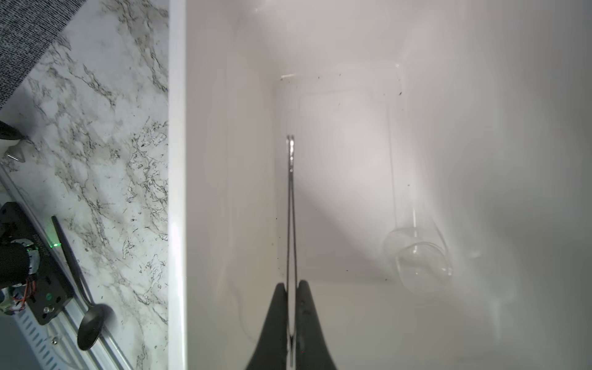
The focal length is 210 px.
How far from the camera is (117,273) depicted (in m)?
0.324

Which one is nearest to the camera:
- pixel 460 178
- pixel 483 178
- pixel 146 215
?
pixel 483 178

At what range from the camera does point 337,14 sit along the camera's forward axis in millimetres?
206

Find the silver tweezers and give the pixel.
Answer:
(290, 191)

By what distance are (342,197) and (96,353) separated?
0.437 meters

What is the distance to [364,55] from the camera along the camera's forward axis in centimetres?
26.4

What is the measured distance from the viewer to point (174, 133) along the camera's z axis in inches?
5.10

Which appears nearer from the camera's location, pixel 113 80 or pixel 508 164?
pixel 508 164

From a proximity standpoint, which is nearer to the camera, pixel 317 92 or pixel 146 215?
pixel 317 92

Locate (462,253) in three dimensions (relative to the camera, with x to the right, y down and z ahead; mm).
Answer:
(157, 64, 185)

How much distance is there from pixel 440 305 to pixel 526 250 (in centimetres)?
9.9

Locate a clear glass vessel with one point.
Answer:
(416, 256)

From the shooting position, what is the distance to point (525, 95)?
0.129 meters

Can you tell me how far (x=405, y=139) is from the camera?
26.7cm

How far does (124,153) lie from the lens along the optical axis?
33.7 cm

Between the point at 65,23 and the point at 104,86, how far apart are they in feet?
0.501

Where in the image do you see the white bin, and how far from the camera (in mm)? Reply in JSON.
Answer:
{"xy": [175, 160], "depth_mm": 128}

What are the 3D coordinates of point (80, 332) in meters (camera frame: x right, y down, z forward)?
(-0.308, 0.217, 0.309)

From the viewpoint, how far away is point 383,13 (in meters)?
0.207

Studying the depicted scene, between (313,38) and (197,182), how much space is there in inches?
7.87
